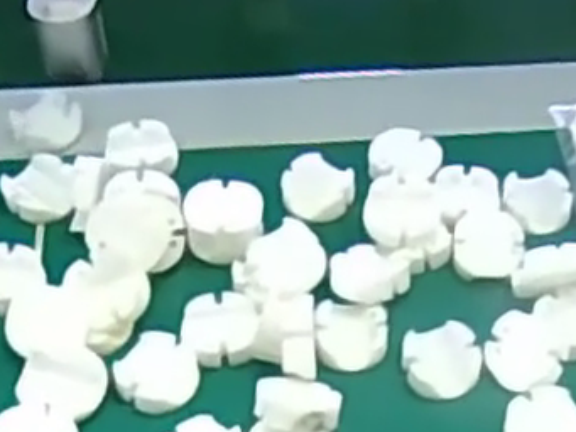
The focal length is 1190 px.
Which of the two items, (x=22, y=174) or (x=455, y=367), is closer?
(x=455, y=367)

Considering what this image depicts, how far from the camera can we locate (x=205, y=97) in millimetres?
495

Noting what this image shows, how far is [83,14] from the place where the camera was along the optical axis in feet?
1.67

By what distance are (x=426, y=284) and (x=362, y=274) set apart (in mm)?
24

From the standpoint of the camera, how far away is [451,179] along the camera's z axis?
454 mm

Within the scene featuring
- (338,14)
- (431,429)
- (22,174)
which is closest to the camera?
(431,429)

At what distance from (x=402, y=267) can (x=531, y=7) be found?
25.1 cm

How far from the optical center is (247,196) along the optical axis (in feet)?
1.44

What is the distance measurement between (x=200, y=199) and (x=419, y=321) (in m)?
0.09

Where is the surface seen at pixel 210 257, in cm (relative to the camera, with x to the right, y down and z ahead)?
(-2.8, 1.5, 44.1)

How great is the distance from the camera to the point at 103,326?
16.10 inches

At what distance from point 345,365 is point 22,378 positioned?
10.7cm

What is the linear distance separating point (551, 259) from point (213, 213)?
0.12 metres

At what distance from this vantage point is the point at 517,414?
0.39 m

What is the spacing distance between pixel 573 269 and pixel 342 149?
107 millimetres

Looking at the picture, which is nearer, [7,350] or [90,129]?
[7,350]

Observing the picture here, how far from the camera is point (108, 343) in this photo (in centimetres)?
40.7

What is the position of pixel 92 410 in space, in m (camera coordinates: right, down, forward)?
(-0.064, 0.064, 0.392)

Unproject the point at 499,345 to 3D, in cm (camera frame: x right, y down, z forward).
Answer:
(7.2, 4.4, 40.1)

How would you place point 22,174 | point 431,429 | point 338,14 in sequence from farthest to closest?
point 338,14
point 22,174
point 431,429

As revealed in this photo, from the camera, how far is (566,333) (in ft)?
1.32

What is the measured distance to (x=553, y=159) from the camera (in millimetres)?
461

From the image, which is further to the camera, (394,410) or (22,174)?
(22,174)
